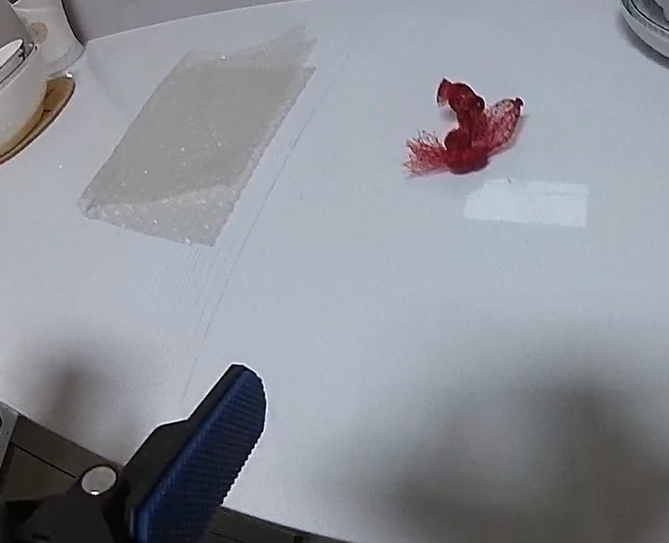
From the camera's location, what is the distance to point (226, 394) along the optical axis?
0.101 meters

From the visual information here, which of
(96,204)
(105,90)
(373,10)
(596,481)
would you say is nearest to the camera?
(596,481)

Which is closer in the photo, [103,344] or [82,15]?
[103,344]

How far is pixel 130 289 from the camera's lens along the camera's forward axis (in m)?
0.365

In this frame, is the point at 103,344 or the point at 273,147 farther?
the point at 273,147

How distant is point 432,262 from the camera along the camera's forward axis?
303 mm

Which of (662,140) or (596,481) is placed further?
(662,140)

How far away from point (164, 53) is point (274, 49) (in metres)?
0.183

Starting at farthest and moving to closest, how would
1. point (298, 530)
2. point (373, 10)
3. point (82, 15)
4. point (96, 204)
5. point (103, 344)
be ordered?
1. point (82, 15)
2. point (373, 10)
3. point (96, 204)
4. point (103, 344)
5. point (298, 530)

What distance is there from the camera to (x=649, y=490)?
18.9cm

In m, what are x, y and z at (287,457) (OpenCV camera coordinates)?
(-0.028, 0.096, 0.259)

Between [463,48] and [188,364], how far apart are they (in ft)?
1.162

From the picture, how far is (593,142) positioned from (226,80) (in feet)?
1.192

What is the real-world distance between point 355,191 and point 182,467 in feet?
0.955

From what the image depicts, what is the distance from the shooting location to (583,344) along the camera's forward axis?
9.60 inches

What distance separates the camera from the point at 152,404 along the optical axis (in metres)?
0.302

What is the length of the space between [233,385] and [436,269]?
21.3cm

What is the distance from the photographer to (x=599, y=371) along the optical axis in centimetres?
23.3

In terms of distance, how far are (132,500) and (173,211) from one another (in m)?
0.351

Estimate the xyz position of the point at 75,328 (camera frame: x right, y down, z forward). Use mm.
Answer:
(-201, 45, 360)

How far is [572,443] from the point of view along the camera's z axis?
217 millimetres

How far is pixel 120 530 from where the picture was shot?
70mm

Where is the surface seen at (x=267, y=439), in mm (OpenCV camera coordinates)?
(-39, 89, 267)
